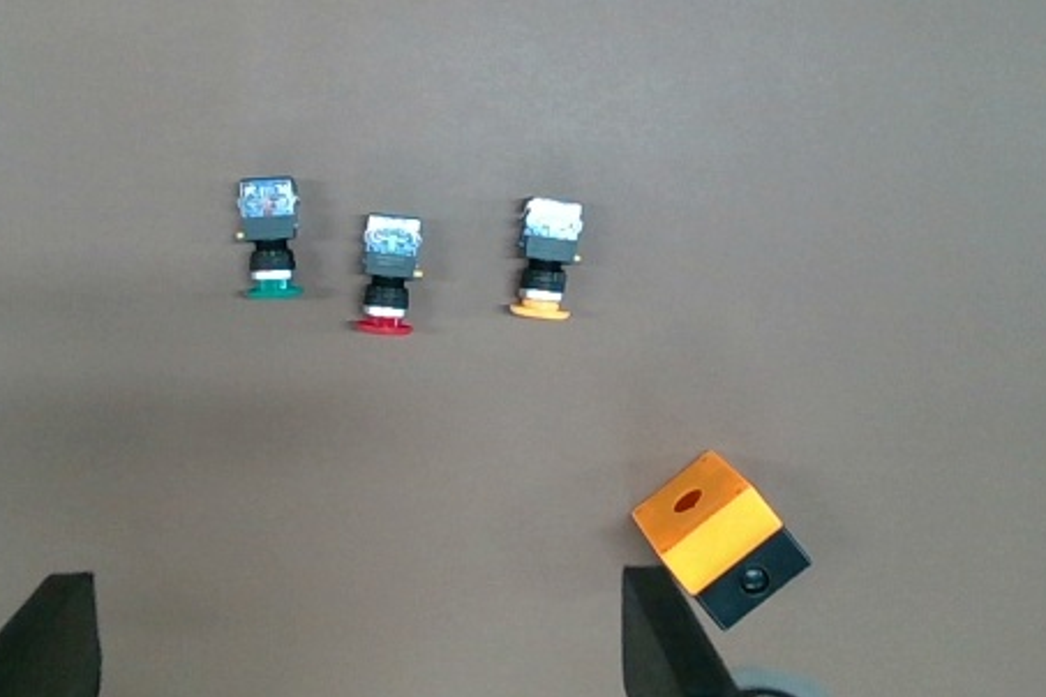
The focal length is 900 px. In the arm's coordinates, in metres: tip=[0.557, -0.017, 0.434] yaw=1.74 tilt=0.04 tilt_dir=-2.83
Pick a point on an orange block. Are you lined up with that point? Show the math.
Orange block: pixel (707, 515)
Spot straight below the gripper: (399, 302)
Gap right in the image ≈ 0.189 m
Gap up in the image ≈ -0.130 m
Image right, in the arm's axes = (cos(yaw), sin(yaw)) = (cos(1.74), sin(1.74)) = (-0.168, 0.986)
Image up, in the arm's axes = (-sin(yaw), cos(yaw)) = (-0.986, -0.168)
Move = gap right · image right + gap up · image up = 0.189 · (-0.168, 0.986) + (-0.130) · (-0.986, -0.168) = (0.096, 0.208) m
New position = tip + move = (0.557, -0.017) + (0.096, 0.208) = (0.653, 0.191) m
Length of the move = √(0.096² + 0.208²) = 0.229 m
Lined up (within 0.02 m)? 0.229 ≥ 0.02, so no
